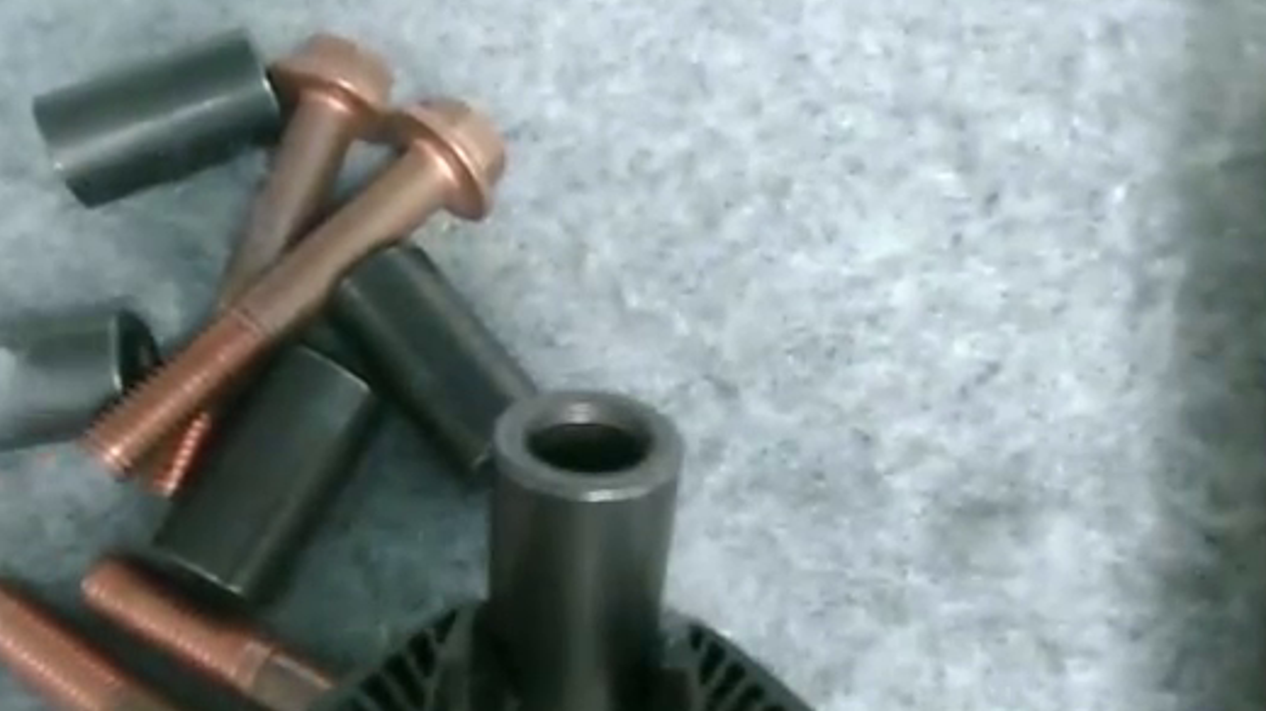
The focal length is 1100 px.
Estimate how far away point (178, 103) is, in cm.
16.1
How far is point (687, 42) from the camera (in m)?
0.19
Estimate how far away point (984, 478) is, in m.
0.17
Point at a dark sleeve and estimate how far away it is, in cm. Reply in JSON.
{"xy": [583, 544], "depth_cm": 10.5}
